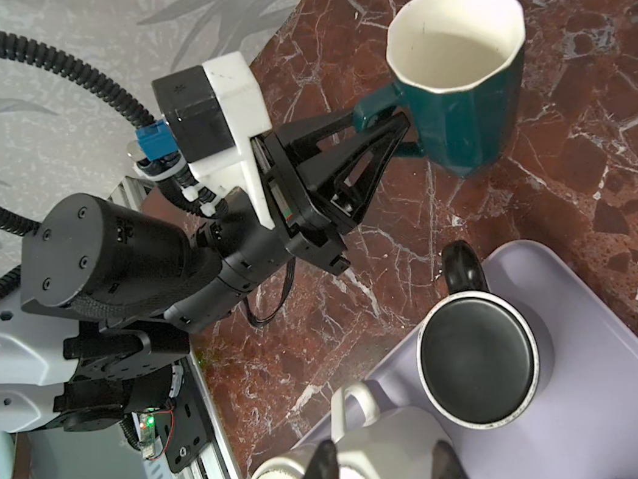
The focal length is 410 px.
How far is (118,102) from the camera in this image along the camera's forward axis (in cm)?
21.0

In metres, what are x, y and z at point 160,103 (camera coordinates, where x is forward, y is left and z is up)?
(0.199, 0.070, 0.058)

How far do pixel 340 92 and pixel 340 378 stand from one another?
0.30 meters

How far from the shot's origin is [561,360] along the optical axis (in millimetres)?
303

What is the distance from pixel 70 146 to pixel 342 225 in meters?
0.53

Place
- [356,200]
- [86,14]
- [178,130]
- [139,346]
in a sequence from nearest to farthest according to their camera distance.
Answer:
[178,130], [356,200], [139,346], [86,14]

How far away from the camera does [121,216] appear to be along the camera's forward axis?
24.1 centimetres

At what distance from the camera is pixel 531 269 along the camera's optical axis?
1.068 ft

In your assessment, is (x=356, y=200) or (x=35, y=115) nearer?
(x=356, y=200)

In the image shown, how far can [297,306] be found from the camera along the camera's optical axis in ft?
1.54

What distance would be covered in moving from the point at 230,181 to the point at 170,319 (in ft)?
0.37

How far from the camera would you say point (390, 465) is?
0.910 ft

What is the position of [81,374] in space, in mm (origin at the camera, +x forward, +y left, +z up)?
(312, 158, -85)

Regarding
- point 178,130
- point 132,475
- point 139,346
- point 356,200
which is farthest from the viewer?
point 132,475

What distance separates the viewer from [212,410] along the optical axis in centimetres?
51.1

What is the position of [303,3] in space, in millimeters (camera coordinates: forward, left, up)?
(552, 18, 297)

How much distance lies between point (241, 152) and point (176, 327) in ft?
0.51

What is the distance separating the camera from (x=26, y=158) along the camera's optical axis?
0.63 m

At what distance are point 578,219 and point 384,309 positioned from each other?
0.19 meters

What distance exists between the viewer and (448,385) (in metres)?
0.26

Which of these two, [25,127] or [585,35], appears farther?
[25,127]

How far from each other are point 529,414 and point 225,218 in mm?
271

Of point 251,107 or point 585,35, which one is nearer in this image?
point 251,107
